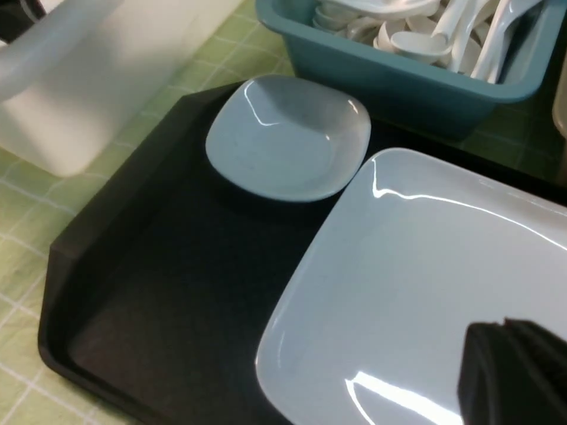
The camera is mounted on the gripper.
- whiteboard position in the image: Not visible.
- the plate near <448, 265> depth: 39.8cm.
- the point at <486, 319> z distance from camera: 37.5cm.
- dist the dish near <286, 139> to the point at <88, 149>: 16.7cm.
